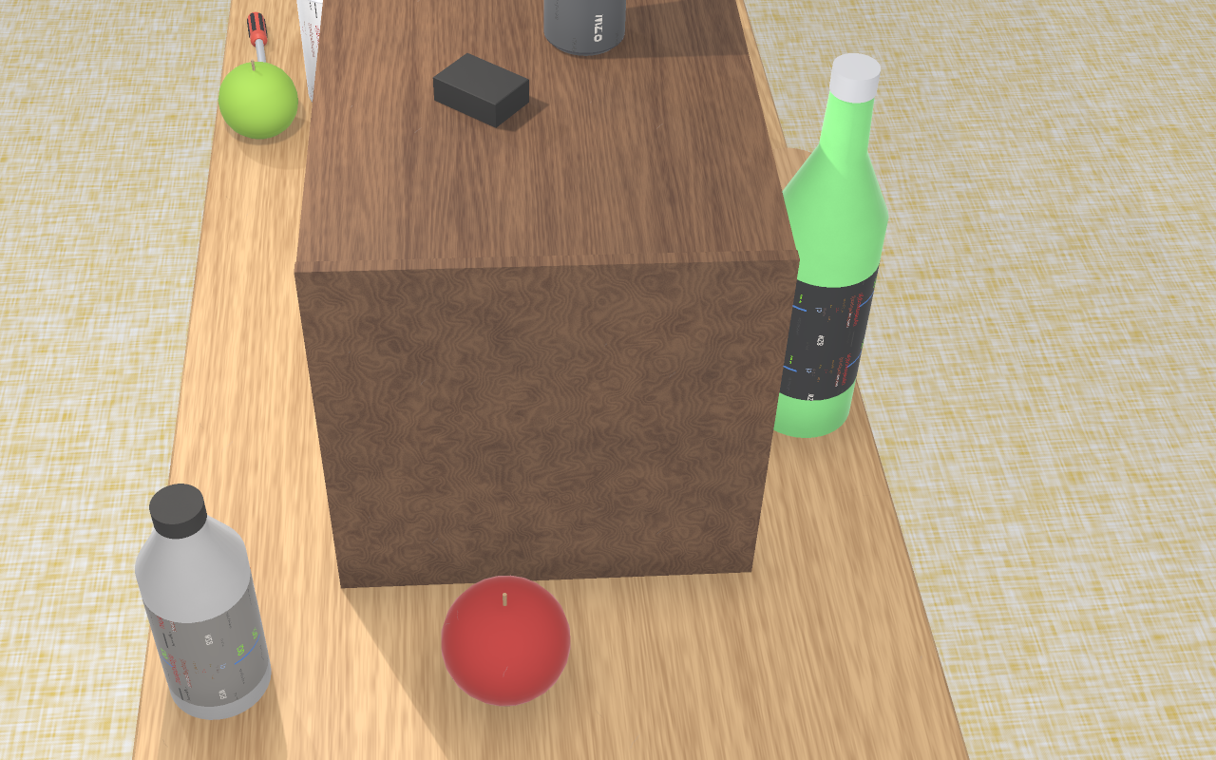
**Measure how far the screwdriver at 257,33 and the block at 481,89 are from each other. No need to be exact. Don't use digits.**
Six hundred twenty millimetres.

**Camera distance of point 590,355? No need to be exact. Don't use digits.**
Nine hundred thirteen millimetres.

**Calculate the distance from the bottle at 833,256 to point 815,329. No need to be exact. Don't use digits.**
Sixty-six millimetres.

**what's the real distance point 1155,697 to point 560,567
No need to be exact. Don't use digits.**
One thousand fifty-three millimetres.

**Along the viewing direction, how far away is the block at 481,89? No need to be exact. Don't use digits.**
Nine hundred forty-eight millimetres.

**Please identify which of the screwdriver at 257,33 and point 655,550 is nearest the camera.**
Point 655,550.

